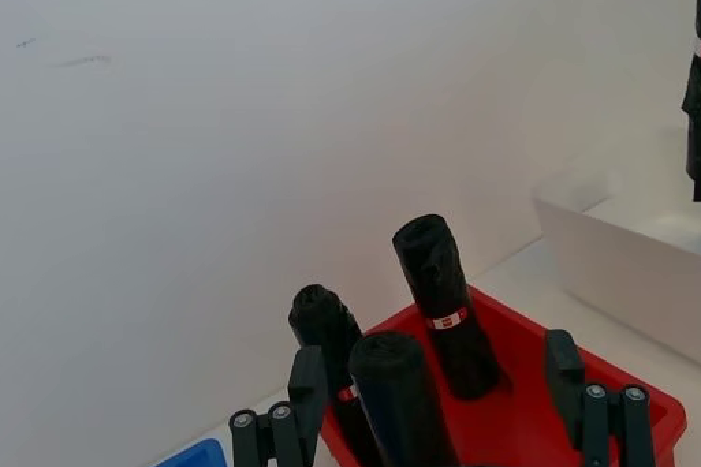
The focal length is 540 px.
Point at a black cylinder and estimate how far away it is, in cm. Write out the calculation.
Position in the image: (392, 378)
Edge pixels: (366, 414), (436, 391)
Size in pixels = sqrt((436 - 366)**2 + (414 - 391)**2) = 74 px
Real size ~ 3.9 cm
Depth = focal length * real size / size in pixels = 540 * 3.9 / 74 = 28.5 cm
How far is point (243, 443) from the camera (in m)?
0.15
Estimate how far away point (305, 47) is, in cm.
50.0
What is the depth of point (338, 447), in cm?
36.2
